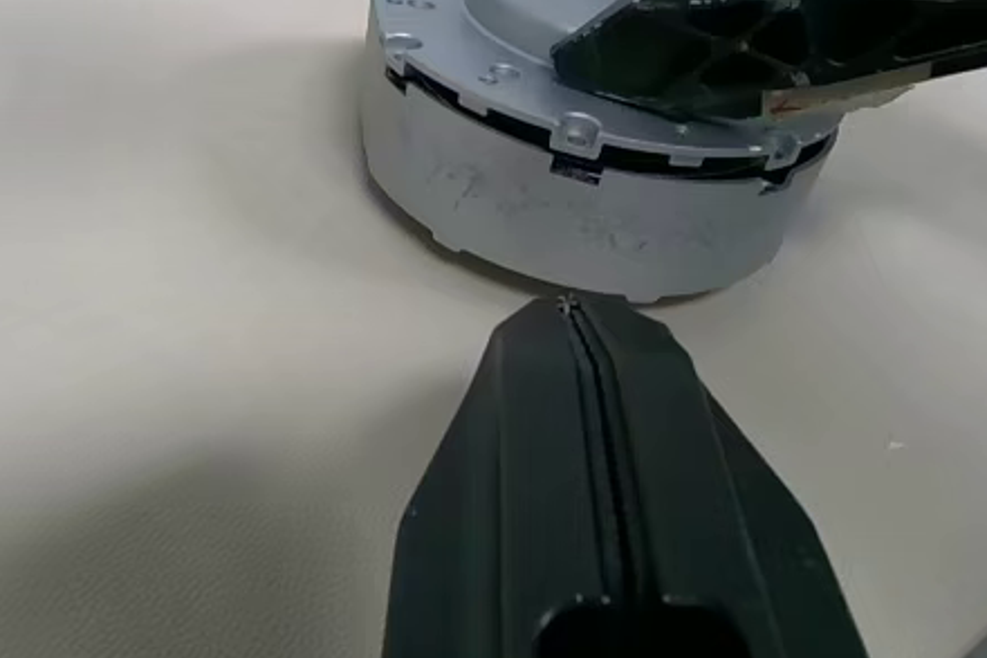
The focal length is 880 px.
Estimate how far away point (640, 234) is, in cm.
14.2
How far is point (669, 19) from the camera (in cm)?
12.2
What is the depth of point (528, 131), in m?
0.13
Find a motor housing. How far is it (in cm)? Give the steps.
Position in the image: (564, 218)
Edges: (363, 64), (823, 166)
Apparent span = sqrt((823 - 363)^2 + (166 - 64)^2) = 471 px
True span ≈ 8.1 cm
Depth = focal length * true span / apparent span = 880 * 8.1 / 471 = 15.1 cm
